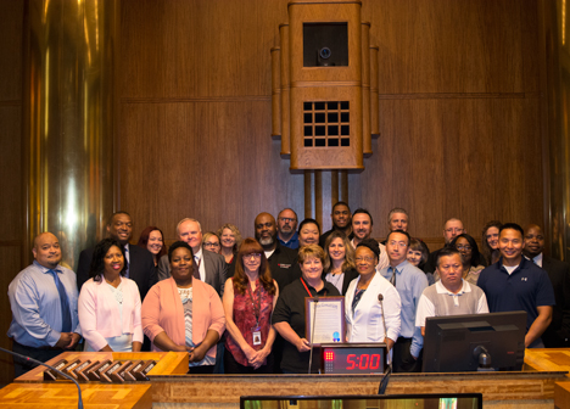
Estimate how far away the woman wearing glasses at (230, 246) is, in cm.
441.8
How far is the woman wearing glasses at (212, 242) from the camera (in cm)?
438.3
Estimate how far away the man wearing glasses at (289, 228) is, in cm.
459.4
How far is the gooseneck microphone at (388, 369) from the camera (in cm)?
187.2
